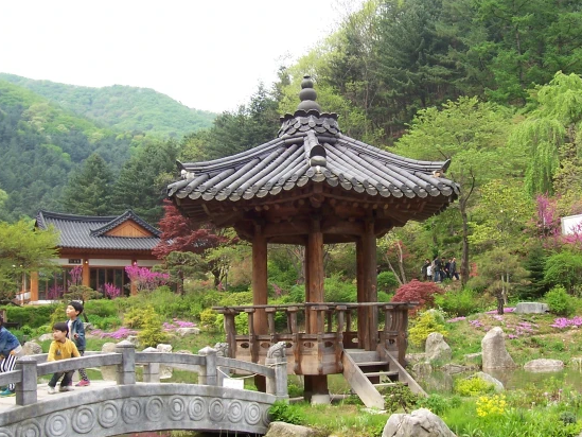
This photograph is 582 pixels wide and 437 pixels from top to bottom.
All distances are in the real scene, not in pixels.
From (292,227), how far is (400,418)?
4.06m

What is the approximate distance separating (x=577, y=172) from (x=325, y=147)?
712 inches

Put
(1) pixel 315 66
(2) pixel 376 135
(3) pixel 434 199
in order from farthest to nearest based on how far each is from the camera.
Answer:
1. (1) pixel 315 66
2. (2) pixel 376 135
3. (3) pixel 434 199

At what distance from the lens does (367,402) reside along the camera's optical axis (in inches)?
410

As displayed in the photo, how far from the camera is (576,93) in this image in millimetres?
31178

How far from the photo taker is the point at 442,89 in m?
46.9

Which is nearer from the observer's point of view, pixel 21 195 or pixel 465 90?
pixel 465 90

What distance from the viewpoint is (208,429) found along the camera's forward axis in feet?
31.1

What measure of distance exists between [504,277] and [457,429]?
17.3m

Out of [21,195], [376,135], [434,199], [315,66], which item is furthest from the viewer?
[21,195]

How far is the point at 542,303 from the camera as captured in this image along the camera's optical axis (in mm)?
23349

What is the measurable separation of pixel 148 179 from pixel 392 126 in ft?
70.4

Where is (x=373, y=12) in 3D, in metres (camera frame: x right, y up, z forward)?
(6.47, 16.08, 52.77)

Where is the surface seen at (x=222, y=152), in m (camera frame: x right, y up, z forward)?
(-4.94, 4.74, 48.46)

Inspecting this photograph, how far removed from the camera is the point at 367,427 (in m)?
9.13

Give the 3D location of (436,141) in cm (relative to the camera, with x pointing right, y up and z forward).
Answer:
(649, 343, 2991)

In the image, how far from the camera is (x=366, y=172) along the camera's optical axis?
36.8 ft

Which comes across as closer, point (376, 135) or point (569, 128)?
point (569, 128)

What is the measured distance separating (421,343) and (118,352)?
1515cm

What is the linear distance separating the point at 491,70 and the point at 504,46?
1923 mm

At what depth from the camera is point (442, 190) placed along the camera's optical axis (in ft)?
35.7

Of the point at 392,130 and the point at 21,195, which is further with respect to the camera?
the point at 21,195

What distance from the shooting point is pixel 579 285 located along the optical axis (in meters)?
25.1
